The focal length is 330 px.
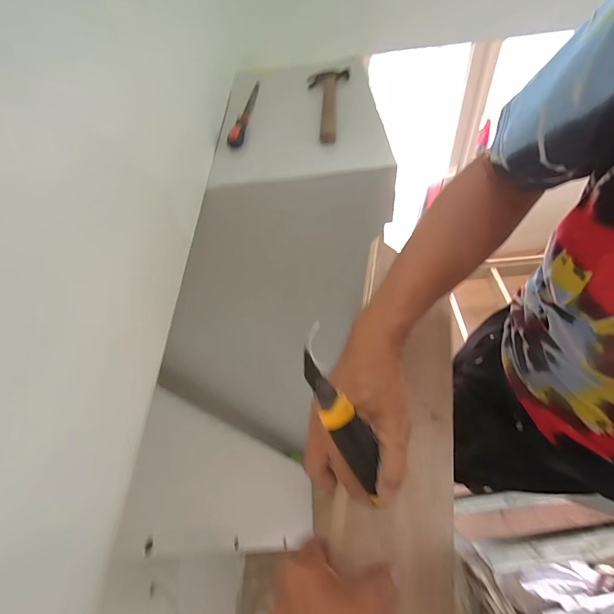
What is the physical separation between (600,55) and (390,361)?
256 millimetres

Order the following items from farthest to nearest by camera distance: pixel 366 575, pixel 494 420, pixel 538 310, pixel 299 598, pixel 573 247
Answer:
pixel 494 420 > pixel 538 310 > pixel 366 575 > pixel 573 247 > pixel 299 598

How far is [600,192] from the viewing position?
21.0 centimetres

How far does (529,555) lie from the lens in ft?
1.23

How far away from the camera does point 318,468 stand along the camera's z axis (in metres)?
0.31

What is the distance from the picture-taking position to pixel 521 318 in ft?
1.28

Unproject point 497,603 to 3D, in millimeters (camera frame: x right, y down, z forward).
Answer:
(153, 233, 269)

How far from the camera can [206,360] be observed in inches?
44.15

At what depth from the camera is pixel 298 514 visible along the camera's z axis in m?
1.72

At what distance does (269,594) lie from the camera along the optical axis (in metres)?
1.95

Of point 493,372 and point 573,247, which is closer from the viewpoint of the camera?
point 573,247

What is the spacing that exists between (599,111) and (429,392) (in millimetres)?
306

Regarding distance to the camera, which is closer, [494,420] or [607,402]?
[607,402]

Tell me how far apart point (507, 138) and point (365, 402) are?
0.843 ft

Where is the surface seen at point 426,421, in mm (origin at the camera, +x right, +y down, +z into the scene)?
(137, 127, 372)

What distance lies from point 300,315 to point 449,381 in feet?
2.32

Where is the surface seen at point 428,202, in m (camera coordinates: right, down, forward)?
(0.932, -0.793, 2.370)

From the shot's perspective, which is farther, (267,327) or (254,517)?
(254,517)

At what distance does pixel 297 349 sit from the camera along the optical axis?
3.815 feet

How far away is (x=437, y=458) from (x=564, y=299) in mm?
213

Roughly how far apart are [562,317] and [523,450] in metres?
0.19

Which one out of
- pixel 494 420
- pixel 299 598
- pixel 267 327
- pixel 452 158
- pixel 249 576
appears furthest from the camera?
pixel 452 158

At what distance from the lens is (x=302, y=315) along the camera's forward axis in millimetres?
1096
